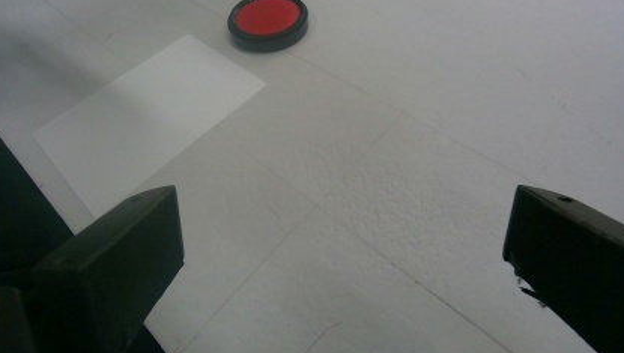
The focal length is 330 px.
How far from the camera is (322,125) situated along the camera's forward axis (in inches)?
8.87

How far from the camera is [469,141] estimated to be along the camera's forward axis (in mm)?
209

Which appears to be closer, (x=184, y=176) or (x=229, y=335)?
(x=229, y=335)

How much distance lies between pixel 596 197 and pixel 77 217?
30.8 centimetres

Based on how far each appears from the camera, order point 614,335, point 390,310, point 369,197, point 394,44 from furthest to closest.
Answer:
point 394,44 > point 369,197 > point 390,310 > point 614,335

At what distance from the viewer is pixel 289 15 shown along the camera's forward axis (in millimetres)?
274

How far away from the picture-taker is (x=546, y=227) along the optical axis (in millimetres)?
77

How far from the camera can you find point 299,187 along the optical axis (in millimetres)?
202

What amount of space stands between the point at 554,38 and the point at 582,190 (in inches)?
5.40

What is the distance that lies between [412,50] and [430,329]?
202mm

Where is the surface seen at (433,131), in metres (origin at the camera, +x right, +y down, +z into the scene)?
(0.080, -0.030, 0.215)

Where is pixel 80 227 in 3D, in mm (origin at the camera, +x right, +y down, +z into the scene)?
(-142, 31, 198)

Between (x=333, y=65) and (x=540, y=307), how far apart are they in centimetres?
20.3

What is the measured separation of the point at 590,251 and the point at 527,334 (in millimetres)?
112

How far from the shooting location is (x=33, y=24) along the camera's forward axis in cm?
31.6

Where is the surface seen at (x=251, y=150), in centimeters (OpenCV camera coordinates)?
(-4.0, -1.7, 21.9)

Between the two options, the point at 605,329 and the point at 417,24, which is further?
the point at 417,24

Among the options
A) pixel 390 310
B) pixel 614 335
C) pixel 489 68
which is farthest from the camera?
pixel 489 68

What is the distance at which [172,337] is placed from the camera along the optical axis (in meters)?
0.163

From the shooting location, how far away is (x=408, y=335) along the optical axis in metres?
0.155

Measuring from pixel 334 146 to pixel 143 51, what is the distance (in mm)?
196

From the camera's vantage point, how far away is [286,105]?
23.7 centimetres
